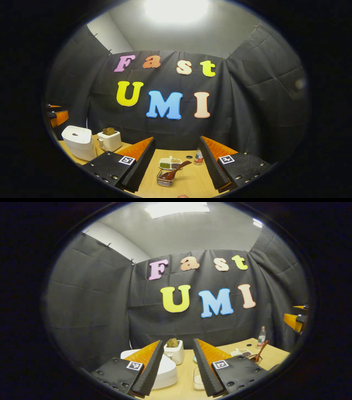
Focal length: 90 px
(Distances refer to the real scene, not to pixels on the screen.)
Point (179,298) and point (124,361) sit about 92.6cm from each other.
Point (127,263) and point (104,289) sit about 77.5cm from each other.
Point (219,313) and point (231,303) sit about 18.6cm from each other.
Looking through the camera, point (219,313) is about 80.8cm away.
